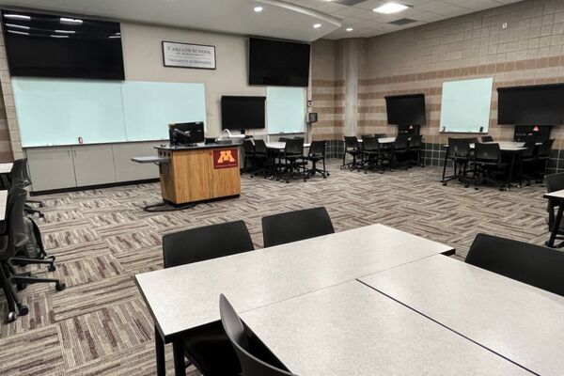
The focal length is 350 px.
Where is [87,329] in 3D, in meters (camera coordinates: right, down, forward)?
(-1.30, 0.95, 2.36)

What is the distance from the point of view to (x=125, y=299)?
2.73 metres

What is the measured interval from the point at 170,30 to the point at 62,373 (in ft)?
23.5

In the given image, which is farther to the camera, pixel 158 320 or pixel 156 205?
pixel 156 205

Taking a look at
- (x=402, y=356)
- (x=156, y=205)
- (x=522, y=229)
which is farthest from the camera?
(x=156, y=205)

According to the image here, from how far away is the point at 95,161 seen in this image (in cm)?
696

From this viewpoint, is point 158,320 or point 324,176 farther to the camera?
point 324,176

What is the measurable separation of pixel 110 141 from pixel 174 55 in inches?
90.0

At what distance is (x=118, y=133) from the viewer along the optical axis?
7.16 meters

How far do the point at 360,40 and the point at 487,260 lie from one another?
10.0 metres

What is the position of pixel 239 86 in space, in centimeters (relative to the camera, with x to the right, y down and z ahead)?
(-105, -248, 861)

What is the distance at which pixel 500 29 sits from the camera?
24.5 feet

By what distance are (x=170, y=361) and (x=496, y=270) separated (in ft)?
5.91

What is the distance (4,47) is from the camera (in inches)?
234

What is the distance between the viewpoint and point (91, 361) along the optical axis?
80.4 inches

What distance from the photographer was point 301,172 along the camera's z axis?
8.24 meters

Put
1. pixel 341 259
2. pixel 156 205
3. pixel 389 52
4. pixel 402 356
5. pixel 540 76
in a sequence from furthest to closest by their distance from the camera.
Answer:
pixel 389 52, pixel 540 76, pixel 156 205, pixel 341 259, pixel 402 356

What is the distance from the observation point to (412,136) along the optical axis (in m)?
8.75

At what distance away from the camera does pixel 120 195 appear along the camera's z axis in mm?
6422

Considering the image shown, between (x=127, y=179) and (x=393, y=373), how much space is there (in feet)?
24.4

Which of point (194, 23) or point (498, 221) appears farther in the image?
point (194, 23)

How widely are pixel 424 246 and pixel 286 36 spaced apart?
812 cm

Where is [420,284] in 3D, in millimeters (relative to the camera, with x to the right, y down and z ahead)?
(536, 372, 1354)
